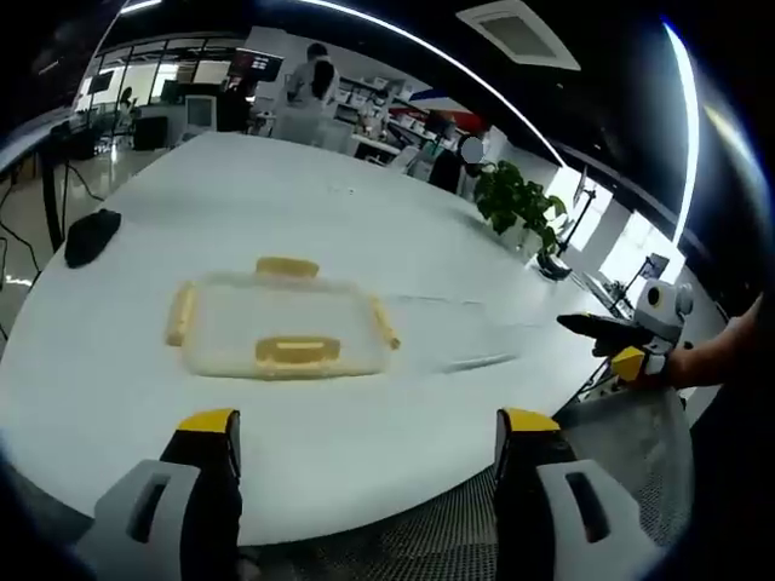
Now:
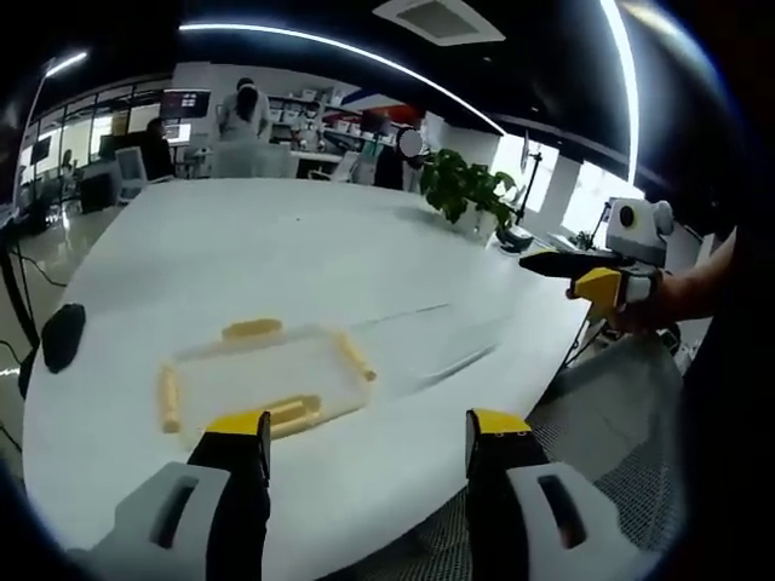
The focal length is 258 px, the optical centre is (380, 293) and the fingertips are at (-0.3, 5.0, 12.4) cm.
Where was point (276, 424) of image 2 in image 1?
[289, 364]
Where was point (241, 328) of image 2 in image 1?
[277, 264]
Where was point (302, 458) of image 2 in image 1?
[311, 405]
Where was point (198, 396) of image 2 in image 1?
[215, 315]
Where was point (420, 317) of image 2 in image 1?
[452, 308]
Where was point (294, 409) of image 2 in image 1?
[312, 350]
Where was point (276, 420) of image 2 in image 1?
[290, 359]
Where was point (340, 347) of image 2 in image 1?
[371, 310]
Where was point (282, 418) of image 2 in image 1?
[297, 358]
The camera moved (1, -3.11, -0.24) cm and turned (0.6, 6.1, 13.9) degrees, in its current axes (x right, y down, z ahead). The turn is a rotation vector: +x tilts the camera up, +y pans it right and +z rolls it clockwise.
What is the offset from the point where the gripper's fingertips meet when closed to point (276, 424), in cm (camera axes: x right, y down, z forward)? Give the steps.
Same point in image 1: (289, 364)
Lens distortion: too large to triangulate
Depth by eye ~ 16.0 cm
Right of the camera ~ -7.6 cm
Down from the camera ~ 9.6 cm
Offset = (right, down, depth) - fingertips = (-7.6, 9.6, 16.0) - (-0.3, 5.0, 12.4) = (-7.3, 4.6, 3.6) cm
If I closed now, would that point be between the fingertips? no
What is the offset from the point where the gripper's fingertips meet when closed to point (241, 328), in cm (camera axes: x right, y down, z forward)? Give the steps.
Same point in image 1: (277, 264)
Lens distortion: too large to triangulate
Depth by eye ~ 21.3 cm
Right of the camera ~ -12.9 cm
Down from the camera ~ 3.3 cm
Offset = (right, down, depth) - fingertips = (-12.9, 3.3, 21.3) - (-0.3, 5.0, 12.4) = (-12.6, -1.7, 8.9) cm
If I closed now, would that point be between the fingertips? no
